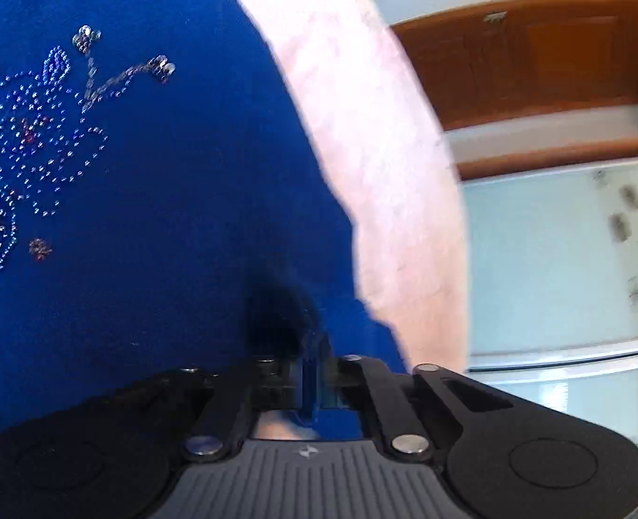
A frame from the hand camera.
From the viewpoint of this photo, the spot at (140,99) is 0.102 metres away.
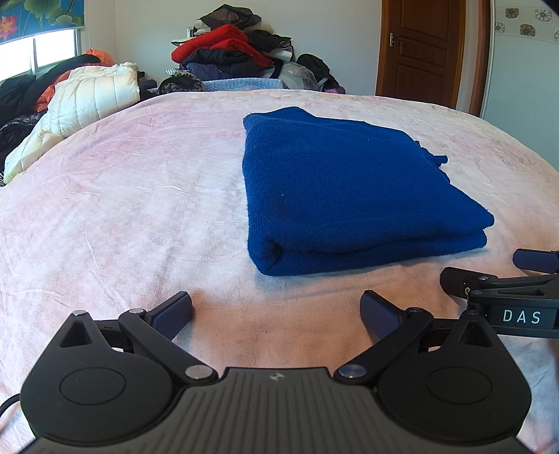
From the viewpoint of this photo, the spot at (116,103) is 0.521 metres away.
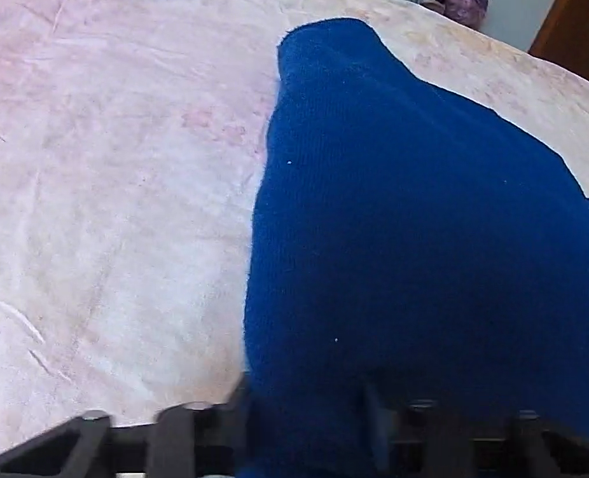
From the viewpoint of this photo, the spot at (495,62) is 0.489 metres away.
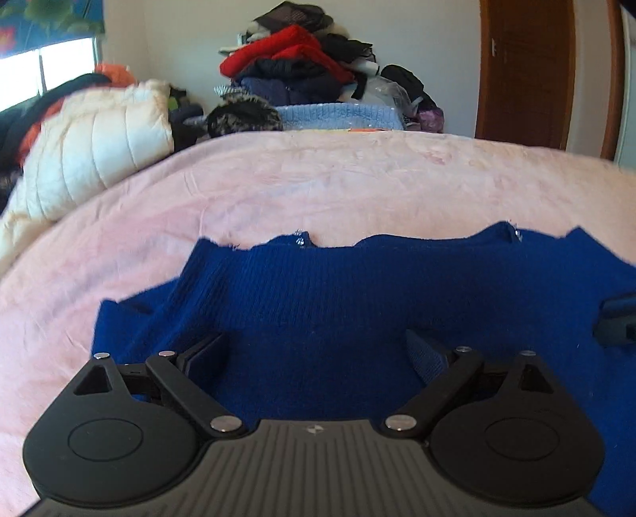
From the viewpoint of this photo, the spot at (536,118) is 1.557 metres away.
